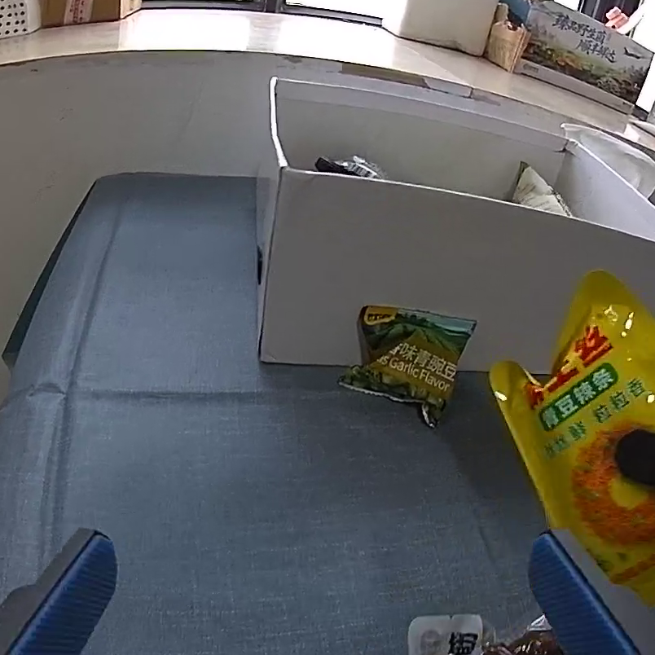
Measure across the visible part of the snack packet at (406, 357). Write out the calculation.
True span ≈ 5.6 cm
Edges: (361, 341), (455, 375)
Apparent span = sqrt((455 - 361)^2 + (375 - 341)^2) = 100 px
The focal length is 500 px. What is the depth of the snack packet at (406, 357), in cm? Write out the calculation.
Depth = focal length * true span / apparent span = 500 * 5.6 / 100 = 28.0 cm
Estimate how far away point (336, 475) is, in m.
0.246
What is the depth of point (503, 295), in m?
0.271
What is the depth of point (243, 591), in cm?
19.7
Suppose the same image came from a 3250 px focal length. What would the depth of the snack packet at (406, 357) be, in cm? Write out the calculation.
Depth = focal length * true span / apparent span = 3250 * 5.6 / 100 = 182.0 cm
